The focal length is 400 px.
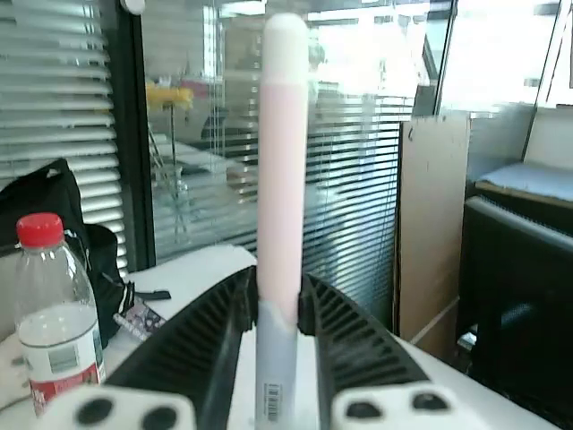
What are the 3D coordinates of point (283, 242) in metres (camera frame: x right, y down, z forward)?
(-0.004, 0.008, 0.122)

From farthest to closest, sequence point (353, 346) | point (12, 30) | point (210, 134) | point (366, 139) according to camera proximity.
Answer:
point (366, 139) > point (210, 134) > point (12, 30) > point (353, 346)

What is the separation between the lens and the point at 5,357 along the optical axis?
40.3cm

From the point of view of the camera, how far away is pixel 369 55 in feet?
3.311

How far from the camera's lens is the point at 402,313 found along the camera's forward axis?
1139 millimetres

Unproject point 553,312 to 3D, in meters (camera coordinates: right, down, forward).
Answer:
(0.333, 0.125, 0.522)

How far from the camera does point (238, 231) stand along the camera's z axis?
0.860 meters

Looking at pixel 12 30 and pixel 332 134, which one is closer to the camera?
pixel 12 30

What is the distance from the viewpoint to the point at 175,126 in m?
0.706

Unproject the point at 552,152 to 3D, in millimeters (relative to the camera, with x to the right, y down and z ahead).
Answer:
(1108, -269, 1741)

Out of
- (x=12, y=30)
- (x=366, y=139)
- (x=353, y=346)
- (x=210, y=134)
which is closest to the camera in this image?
(x=353, y=346)

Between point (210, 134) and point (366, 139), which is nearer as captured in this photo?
point (210, 134)

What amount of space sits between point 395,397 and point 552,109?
2.041 meters

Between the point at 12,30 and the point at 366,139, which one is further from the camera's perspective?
the point at 366,139

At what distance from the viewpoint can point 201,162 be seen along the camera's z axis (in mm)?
760

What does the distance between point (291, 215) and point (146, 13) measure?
0.626 m

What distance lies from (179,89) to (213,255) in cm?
30.4

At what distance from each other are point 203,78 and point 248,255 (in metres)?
0.333

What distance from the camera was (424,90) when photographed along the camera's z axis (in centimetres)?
121.4

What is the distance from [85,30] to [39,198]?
279 millimetres

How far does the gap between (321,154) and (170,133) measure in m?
0.399

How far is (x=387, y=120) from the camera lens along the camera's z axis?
1.131 metres

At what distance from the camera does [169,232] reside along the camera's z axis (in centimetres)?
74.5
